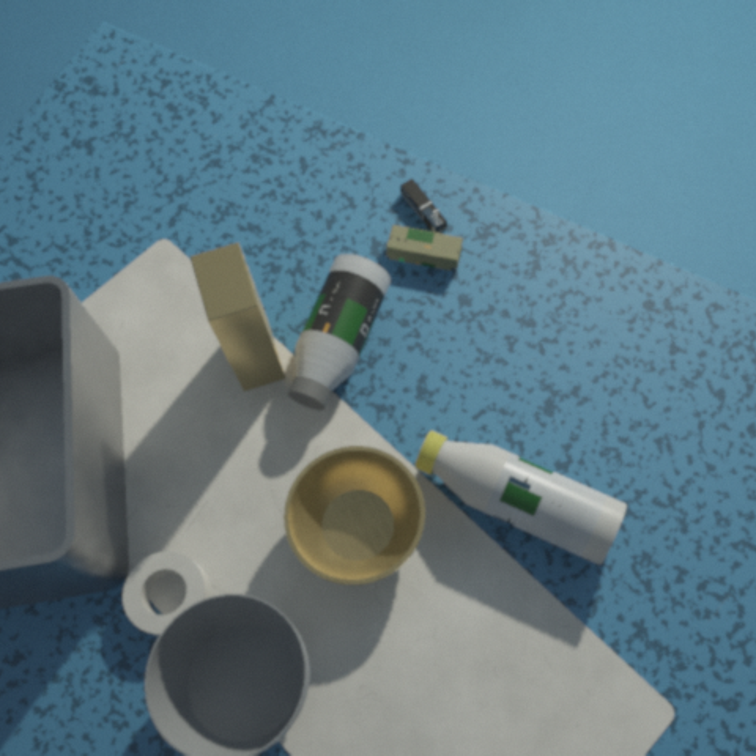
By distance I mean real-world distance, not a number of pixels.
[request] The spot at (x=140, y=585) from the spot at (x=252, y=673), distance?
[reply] Roughly 100mm
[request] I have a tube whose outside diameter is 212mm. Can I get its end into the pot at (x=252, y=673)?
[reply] No
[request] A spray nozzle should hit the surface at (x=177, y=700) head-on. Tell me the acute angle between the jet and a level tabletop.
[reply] Roughly 17 degrees
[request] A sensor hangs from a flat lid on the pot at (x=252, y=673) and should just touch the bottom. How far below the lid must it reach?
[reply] Roughly 61mm
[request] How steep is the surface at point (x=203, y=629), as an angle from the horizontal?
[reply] Roughly 74 degrees
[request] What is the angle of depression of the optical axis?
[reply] Roughly 67 degrees
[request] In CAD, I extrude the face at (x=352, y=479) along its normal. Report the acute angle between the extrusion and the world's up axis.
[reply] Roughly 44 degrees
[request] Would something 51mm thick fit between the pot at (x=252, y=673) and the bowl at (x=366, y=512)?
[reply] No
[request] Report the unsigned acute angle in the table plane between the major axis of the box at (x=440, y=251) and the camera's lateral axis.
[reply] Roughly 13 degrees
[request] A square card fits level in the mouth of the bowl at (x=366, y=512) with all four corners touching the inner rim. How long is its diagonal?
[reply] Roughly 92mm
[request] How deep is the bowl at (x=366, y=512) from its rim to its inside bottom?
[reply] Roughly 35mm
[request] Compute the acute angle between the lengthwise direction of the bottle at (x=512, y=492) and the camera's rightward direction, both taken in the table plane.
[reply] Roughly 26 degrees
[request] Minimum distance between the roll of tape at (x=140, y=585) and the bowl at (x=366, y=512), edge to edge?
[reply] Roughly 67mm
